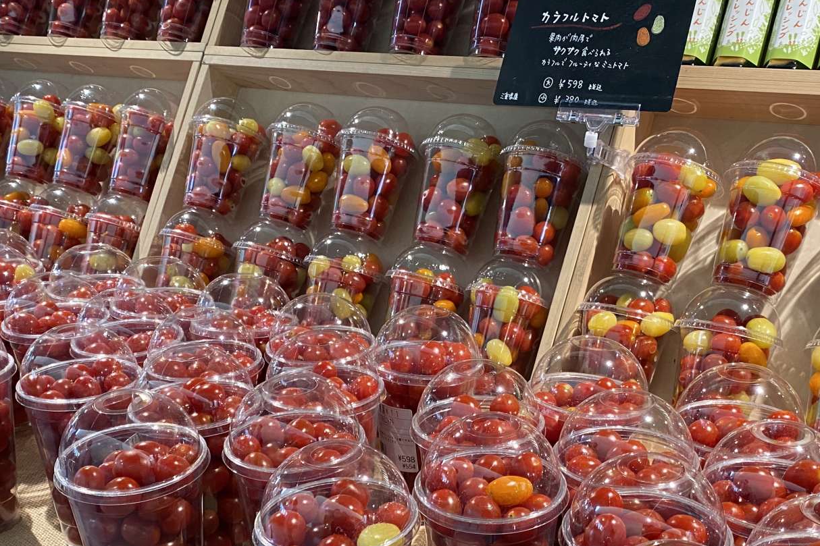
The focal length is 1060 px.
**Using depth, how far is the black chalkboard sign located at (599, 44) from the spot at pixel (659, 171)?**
Somewhere around 5.1 inches.

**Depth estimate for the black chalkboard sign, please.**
Maybe 38.1 inches.

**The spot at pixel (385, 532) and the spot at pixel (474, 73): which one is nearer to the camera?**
That would be the spot at pixel (385, 532).

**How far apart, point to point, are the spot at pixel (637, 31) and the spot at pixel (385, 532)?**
Best guess: 22.2 inches.

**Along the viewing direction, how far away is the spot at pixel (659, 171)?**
Close to 37.6 inches.

